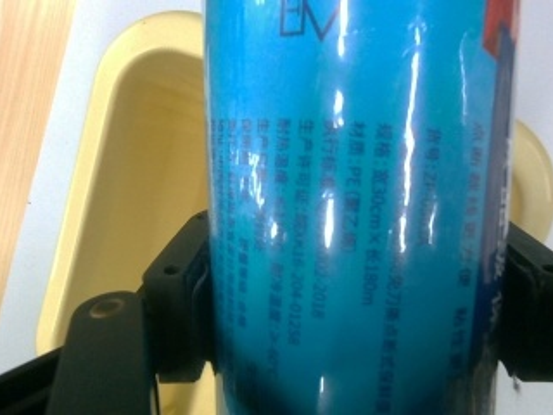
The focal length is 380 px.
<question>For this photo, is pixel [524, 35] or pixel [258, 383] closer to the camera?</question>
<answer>pixel [258, 383]</answer>
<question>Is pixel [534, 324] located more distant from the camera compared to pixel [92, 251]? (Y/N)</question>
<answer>N</answer>
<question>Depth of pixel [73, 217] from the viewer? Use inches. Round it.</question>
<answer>6</answer>
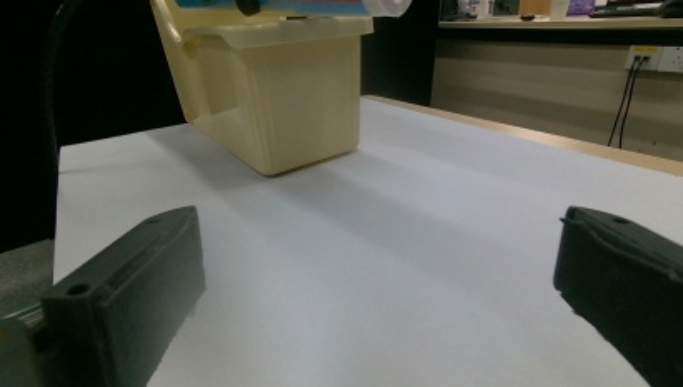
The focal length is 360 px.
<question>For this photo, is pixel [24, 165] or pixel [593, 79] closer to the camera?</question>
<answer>pixel [24, 165]</answer>
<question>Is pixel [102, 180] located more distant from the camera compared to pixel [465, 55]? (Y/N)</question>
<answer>N</answer>
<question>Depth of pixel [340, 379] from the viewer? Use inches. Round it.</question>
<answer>7</answer>
